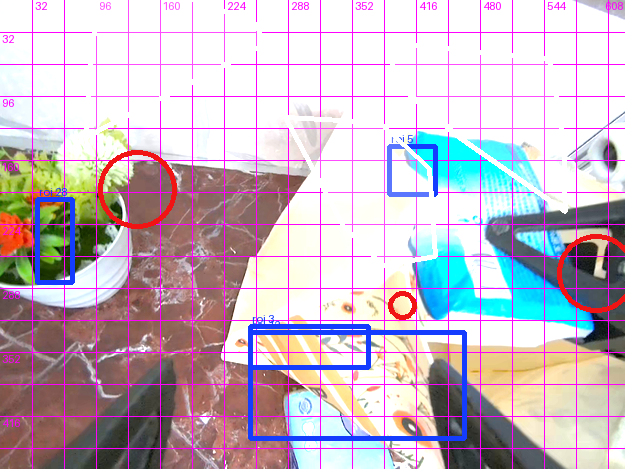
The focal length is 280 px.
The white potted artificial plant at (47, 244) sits 26.1 centimeters from the gripper's fingertips.
